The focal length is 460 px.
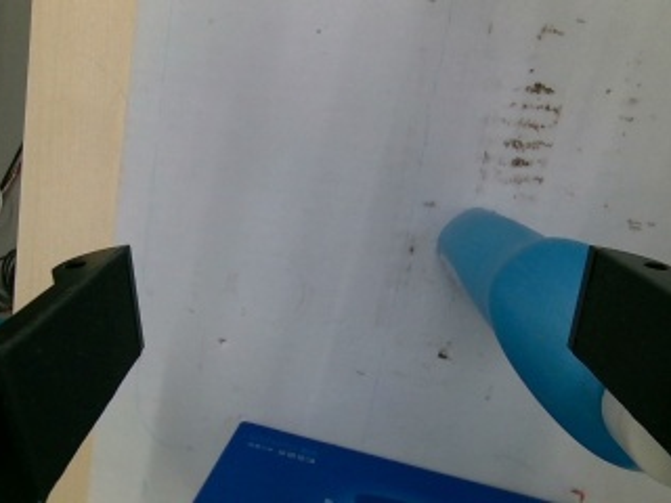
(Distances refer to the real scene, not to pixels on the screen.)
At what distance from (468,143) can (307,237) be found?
120 mm

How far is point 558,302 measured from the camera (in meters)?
0.141

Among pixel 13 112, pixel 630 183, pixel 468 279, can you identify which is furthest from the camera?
pixel 13 112

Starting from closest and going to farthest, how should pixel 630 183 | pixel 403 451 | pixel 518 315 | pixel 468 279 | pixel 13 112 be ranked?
1. pixel 518 315
2. pixel 468 279
3. pixel 630 183
4. pixel 403 451
5. pixel 13 112

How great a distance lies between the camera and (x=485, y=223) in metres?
0.245

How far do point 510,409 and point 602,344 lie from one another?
0.249 meters

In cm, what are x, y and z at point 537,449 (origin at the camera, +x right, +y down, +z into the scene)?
(13.9, 13.6, 31.7)

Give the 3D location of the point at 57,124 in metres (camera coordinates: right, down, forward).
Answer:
(-0.208, -0.095, 0.329)

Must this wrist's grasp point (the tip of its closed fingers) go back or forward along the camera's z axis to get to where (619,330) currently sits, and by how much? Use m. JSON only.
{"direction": "back", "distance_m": 0.027}

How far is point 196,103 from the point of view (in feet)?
0.990

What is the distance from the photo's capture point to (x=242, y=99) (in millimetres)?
299

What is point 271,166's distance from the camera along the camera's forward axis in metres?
0.304

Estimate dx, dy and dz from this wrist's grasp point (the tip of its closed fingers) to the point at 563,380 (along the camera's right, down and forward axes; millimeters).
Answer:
(64, 31, 25)

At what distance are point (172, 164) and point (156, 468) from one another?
23.5cm

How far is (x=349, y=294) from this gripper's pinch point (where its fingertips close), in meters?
0.199

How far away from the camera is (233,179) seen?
30.7cm

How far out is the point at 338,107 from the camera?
0.965 feet

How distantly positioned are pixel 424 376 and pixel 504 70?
204 millimetres

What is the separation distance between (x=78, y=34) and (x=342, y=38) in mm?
191

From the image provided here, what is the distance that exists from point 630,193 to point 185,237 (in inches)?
11.39

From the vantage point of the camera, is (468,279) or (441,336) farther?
(441,336)

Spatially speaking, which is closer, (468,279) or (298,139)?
(468,279)

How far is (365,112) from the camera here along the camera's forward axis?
29.3cm

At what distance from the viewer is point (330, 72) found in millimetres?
291

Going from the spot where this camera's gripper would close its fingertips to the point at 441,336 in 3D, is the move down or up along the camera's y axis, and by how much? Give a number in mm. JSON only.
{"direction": "down", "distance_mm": 50}

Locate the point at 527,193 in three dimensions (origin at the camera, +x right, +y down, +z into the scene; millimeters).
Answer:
(120, -36, 292)

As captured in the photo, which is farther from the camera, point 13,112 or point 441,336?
point 13,112
